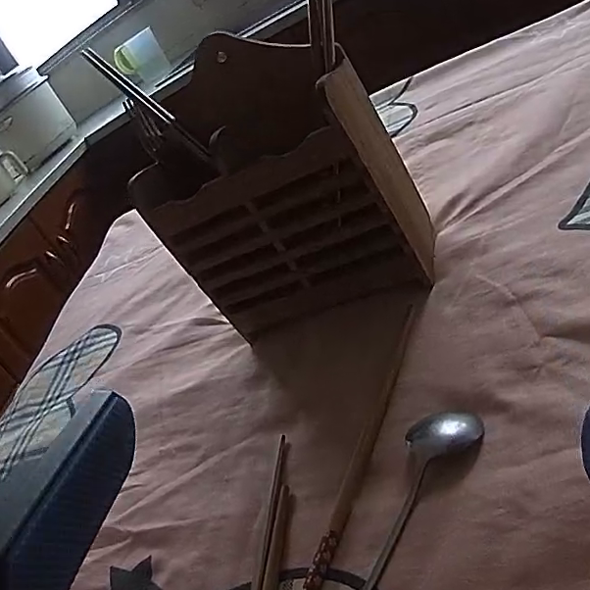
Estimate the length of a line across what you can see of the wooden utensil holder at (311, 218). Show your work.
Actual size ~ 18.5 cm
Edge pixels: (199, 46), (331, 305)
Size in pixels = sqrt((331 - 199)**2 + (305 - 46)**2) = 291 px
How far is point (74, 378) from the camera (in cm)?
49.1
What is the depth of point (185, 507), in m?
0.297
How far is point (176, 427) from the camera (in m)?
0.363
